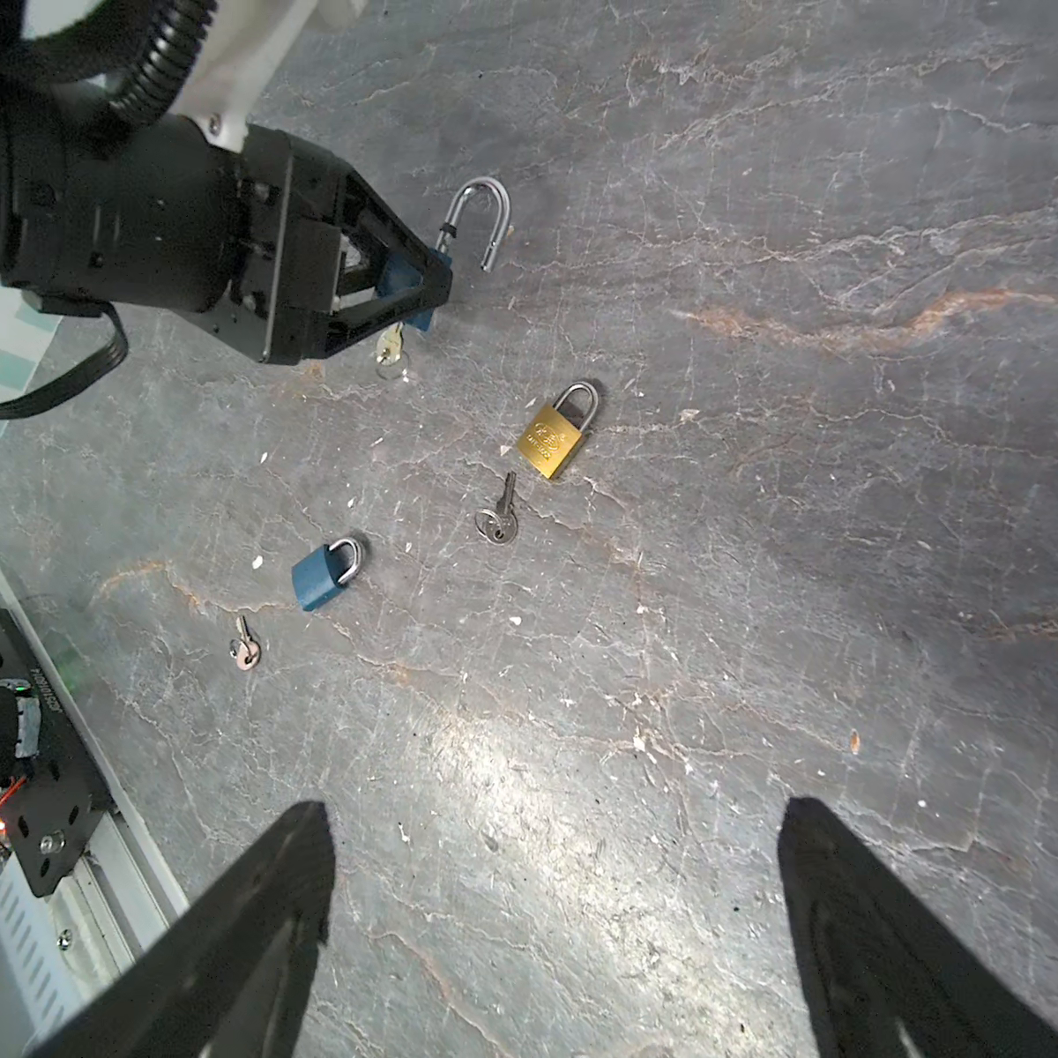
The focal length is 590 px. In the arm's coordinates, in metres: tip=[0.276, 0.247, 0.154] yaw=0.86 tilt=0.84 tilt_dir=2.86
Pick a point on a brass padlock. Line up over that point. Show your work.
Brass padlock: pixel (550, 438)
Where the gripper would land: (710, 752)
Offset right in the image ≈ -0.059 m
Offset up in the image ≈ 0.122 m
Image right, in the arm's axes = (cos(yaw), sin(yaw)) = (cos(0.86), sin(0.86)) = (0.652, 0.758)
Image up, in the arm's axes = (-sin(yaw), cos(yaw)) = (-0.758, 0.652)
Move = offset right × image right + offset up × image up = -0.059 × (0.652, 0.758) + 0.122 × (-0.758, 0.652) = (-0.131, 0.035) m
New position = tip + move = (0.276, 0.247) + (-0.131, 0.035) = (0.145, 0.282) m
Distance to move = √((-0.131)² + 0.035²) = 0.136 m
Lined up before moving (within 0.02 m)? 0.136 ≥ 0.02, so no
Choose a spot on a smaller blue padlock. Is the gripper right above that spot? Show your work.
Smaller blue padlock: pixel (321, 575)
Where the gripper would land: (710, 752)
Offset right in the image ≈ -0.189 m
Offset up in the image ≈ 0.074 m
Image right, in the arm's axes = (cos(yaw), sin(yaw)) = (cos(0.86), sin(0.86)) = (0.652, 0.758)
Image up, in the arm's axes = (-sin(yaw), cos(yaw)) = (-0.758, 0.652)
Move = offset right × image right + offset up × image up = -0.189 × (0.652, 0.758) + 0.074 × (-0.758, 0.652) = (-0.179, -0.095) m
New position = tip + move = (0.276, 0.247) + (-0.179, -0.095) = (0.097, 0.152) m
Distance to move = √((-0.179)² + (-0.095)²) = 0.203 m
Lined up (within 0.02 m)? 0.203 ≥ 0.02, so no
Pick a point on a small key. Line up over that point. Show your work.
Small key: pixel (497, 523)
Where the gripper would land: (710, 752)
Offset right in the image ≈ -0.090 m
Offset up in the image ≈ 0.091 m
Image right, in the arm's axes = (cos(yaw), sin(yaw)) = (cos(0.86), sin(0.86)) = (0.652, 0.758)
Image up, in the arm's axes = (-sin(yaw), cos(yaw)) = (-0.758, 0.652)
Move = offset right × image right + offset up × image up = -0.090 × (0.652, 0.758) + 0.091 × (-0.758, 0.652) = (-0.128, -0.009) m
New position = tip + move = (0.276, 0.247) + (-0.128, -0.009) = (0.148, 0.238) m
Distance to move = √((-0.128)² + (-0.009)²) = 0.128 m
Lined up before moving (within 0.02 m)? 0.128 ≥ 0.02, so no
